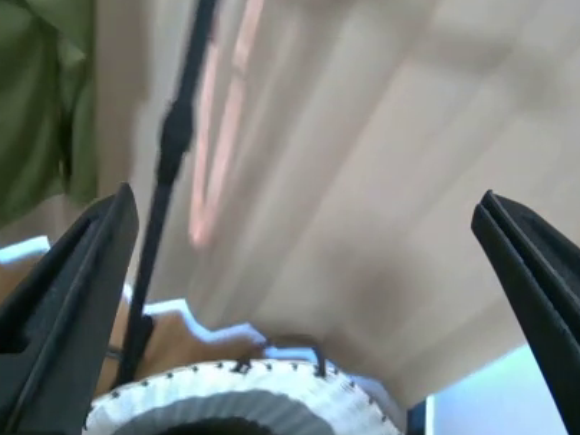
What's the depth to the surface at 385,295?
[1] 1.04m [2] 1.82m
1
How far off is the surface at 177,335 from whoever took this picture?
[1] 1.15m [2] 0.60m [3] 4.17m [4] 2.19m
1
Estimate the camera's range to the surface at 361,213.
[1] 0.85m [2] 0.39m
1
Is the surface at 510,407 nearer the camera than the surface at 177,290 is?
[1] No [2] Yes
2
